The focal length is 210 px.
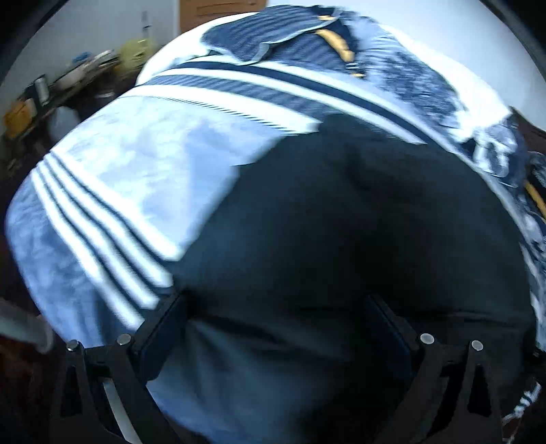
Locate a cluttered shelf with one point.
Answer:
[51,99]

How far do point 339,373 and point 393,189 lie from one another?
129 mm

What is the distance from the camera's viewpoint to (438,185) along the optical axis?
13.0cm

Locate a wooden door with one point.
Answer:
(218, 13)

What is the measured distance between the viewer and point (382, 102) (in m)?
0.472

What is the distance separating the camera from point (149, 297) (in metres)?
0.152

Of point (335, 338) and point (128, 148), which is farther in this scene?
point (128, 148)

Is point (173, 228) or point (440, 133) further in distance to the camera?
point (440, 133)

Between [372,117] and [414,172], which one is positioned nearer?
[414,172]

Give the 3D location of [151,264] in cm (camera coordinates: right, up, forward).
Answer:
(-11.2, -2.8, 16.7)

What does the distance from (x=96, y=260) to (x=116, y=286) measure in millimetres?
41

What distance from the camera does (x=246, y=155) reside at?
0.821 feet

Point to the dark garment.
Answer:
(358,222)

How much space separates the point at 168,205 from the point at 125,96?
1.554 ft

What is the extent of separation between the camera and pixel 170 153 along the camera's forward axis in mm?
238

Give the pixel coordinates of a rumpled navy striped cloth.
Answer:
(273, 37)

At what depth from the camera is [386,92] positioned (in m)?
0.563

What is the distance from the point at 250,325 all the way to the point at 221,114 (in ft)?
1.073

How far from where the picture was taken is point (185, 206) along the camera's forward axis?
0.201 m

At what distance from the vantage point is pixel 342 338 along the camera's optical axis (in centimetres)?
9.8

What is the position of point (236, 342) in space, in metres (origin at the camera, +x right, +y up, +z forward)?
(-0.021, -0.061, 0.106)
